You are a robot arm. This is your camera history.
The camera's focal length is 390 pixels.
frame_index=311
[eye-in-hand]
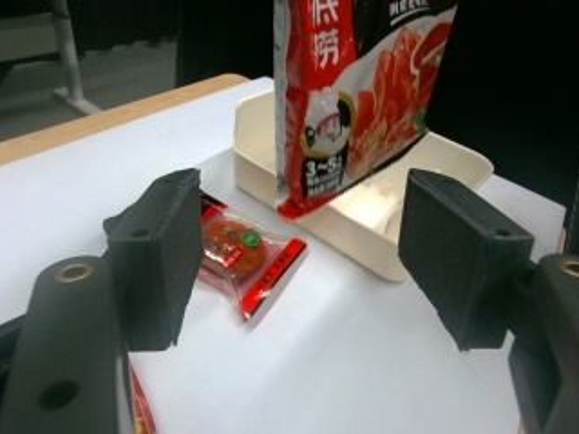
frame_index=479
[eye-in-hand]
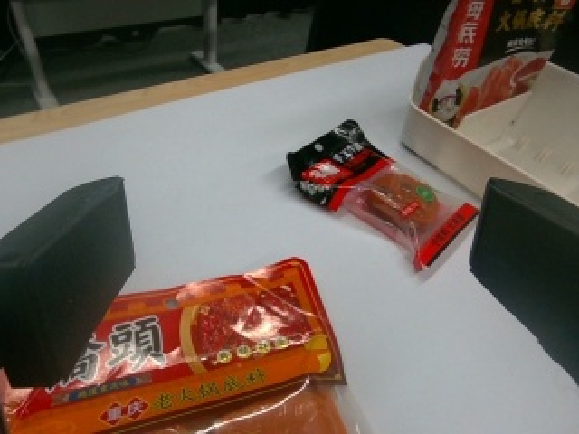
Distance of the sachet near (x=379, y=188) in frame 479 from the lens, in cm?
Around 33 cm
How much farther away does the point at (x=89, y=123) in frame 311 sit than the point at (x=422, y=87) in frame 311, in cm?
Around 24 cm
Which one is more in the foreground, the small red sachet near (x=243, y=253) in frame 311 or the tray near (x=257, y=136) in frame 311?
The small red sachet
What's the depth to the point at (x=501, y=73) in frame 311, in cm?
Around 80 cm
